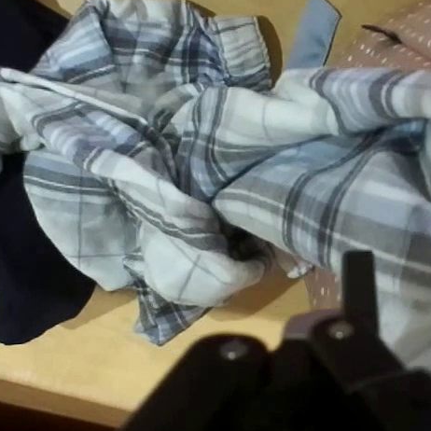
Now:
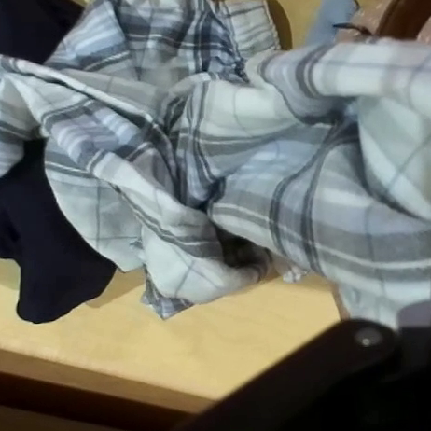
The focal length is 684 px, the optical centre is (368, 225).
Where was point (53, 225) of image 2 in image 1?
[31, 242]
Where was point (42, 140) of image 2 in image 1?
[22, 153]
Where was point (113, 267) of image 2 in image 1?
[93, 286]
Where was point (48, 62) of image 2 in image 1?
[31, 72]
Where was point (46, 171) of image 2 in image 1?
[25, 185]
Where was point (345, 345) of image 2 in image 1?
on the gripper
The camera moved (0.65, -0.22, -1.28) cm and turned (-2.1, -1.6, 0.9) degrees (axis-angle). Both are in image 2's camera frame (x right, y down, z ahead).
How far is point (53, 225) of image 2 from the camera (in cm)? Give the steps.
Same point in image 1: (31, 242)
Lens distortion: small
With the camera's turn undone = (31, 242) rotated by (2.1, 1.6, -0.9) degrees = (55, 222)
Parallax in y = 222 - 225 = -3 px, too small to triangulate
Depth ~ 52.1 cm
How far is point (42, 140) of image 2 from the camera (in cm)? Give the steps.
Same point in image 1: (22, 153)
Lens distortion: small
With the camera's turn undone = (22, 153) rotated by (2.1, 1.6, -0.9) degrees = (43, 134)
Parallax in y = 134 - 140 = -6 px, too small to triangulate
Depth ~ 50.6 cm
